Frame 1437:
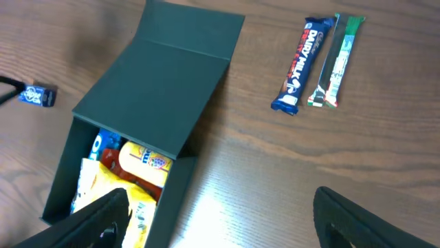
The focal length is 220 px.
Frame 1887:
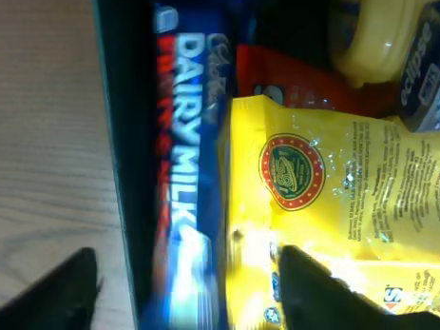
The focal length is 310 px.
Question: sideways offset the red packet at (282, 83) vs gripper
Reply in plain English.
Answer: 1.8 inches to the right, approximately.

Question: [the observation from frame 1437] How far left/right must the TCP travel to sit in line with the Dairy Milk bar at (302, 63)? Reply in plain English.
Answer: 4.6 inches to the right, more or less.

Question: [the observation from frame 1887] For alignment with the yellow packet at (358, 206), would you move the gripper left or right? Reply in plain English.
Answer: Right, as far as I can tell.

